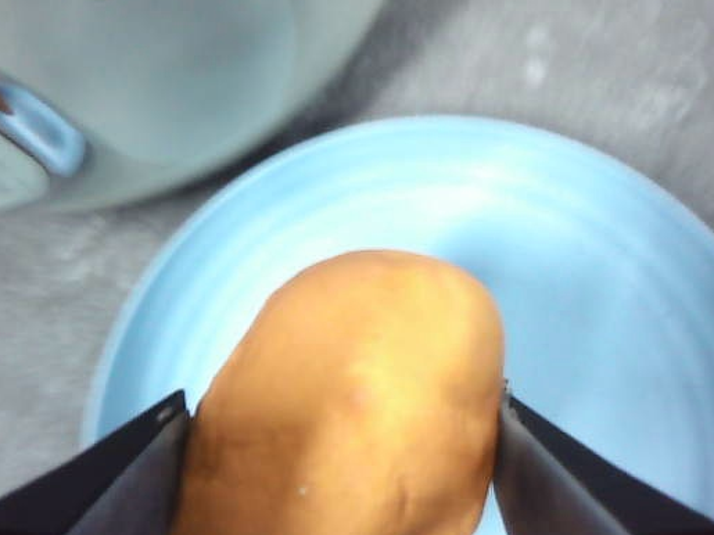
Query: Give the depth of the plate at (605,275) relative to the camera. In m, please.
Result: 0.203
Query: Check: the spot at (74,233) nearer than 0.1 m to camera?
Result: No.
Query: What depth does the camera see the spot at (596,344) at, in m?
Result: 0.198
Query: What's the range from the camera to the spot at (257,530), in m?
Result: 0.098
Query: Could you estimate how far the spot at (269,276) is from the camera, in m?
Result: 0.215
